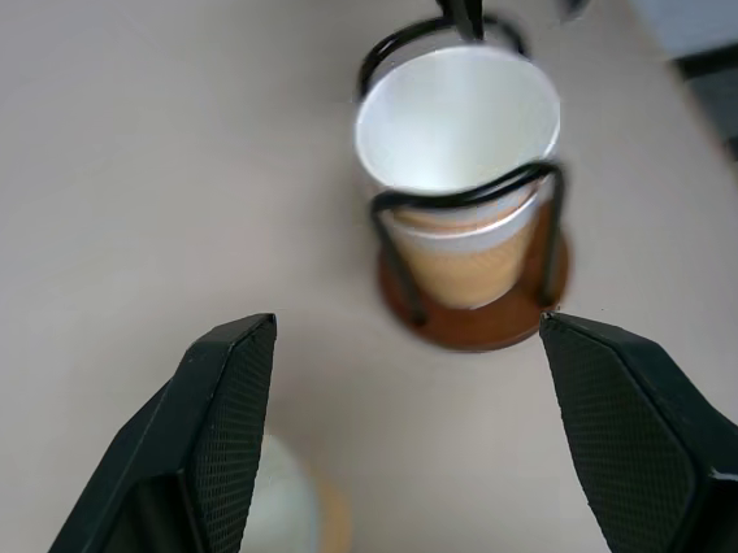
Input: camera to the cup at x=292, y=535 distance pls
Output: About 0.173 meters
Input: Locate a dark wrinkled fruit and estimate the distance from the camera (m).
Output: Not in this picture
